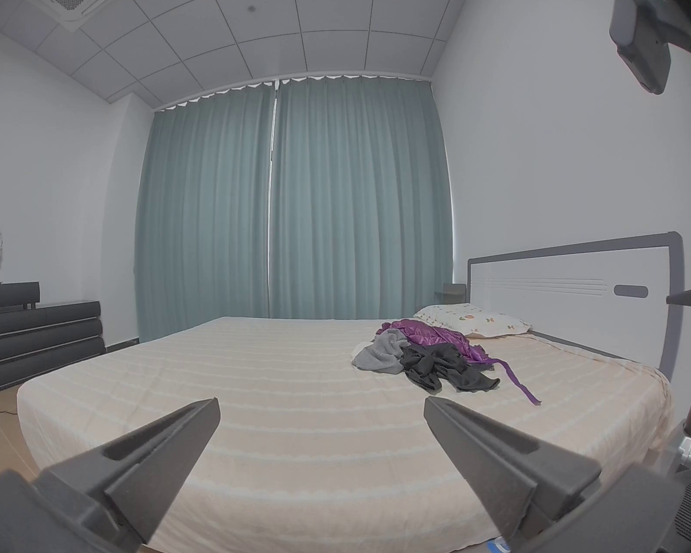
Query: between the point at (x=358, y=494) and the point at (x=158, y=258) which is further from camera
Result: the point at (x=158, y=258)
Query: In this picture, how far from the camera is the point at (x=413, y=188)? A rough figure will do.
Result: 202 cm
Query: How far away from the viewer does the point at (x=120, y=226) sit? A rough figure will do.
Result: 167 cm
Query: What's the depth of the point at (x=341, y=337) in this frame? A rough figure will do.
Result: 113 cm
